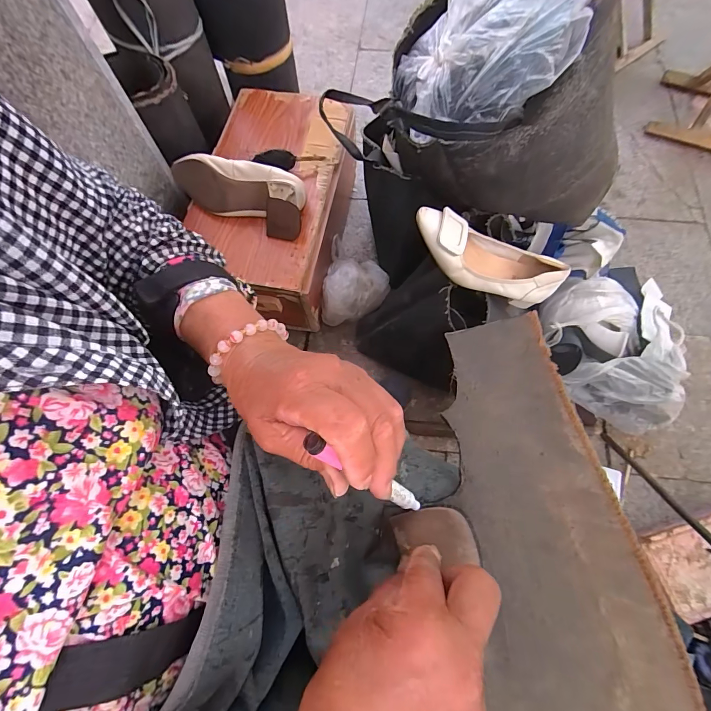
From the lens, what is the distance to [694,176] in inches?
31.44

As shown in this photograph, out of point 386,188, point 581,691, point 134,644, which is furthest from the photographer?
point 386,188

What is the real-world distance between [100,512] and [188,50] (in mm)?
875

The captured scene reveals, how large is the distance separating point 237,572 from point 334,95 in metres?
0.753

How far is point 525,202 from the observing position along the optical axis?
20.13 inches

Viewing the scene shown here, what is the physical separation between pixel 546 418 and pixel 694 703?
180 mm

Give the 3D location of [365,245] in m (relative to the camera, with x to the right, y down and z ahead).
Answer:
(0.023, -0.256, 0.844)

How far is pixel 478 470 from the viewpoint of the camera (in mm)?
258

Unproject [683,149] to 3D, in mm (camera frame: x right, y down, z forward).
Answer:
(737, -463, 813)

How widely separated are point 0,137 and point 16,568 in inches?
8.18

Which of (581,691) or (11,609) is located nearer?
(11,609)

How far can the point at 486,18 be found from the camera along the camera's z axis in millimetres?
387

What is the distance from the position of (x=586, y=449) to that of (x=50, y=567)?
0.308 meters

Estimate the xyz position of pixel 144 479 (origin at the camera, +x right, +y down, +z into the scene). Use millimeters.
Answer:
(-121, 71, 208)

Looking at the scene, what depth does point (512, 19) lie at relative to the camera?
0.376 meters

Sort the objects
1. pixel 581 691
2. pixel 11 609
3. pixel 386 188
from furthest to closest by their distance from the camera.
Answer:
pixel 386 188
pixel 581 691
pixel 11 609

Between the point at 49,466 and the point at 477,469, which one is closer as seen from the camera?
the point at 49,466

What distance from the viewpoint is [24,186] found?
0.200m

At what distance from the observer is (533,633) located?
0.721 ft

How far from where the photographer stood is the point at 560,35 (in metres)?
0.371

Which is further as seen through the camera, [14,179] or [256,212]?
[256,212]

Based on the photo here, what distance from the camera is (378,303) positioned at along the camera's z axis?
2.388 feet

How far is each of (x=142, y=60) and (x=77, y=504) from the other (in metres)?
0.799
